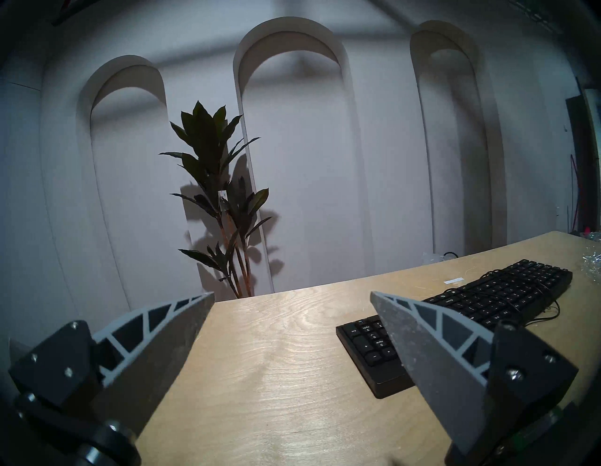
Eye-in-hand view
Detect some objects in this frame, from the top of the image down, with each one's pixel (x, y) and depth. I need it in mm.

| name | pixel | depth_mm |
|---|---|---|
| small white label | [222, 195] | 1434 |
| green potted plant | [235, 209] | 1495 |
| black keyboard | [518, 292] | 302 |

